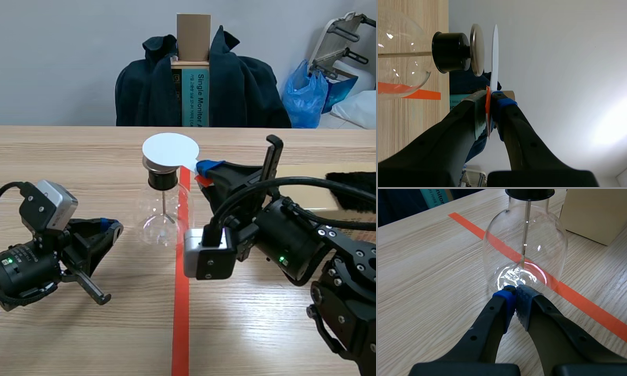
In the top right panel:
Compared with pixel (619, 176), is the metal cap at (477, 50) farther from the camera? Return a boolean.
False
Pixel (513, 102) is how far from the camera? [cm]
10.5
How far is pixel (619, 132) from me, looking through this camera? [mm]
1474
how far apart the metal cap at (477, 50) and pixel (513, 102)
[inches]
2.4
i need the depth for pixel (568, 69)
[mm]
1026
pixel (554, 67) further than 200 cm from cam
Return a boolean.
False
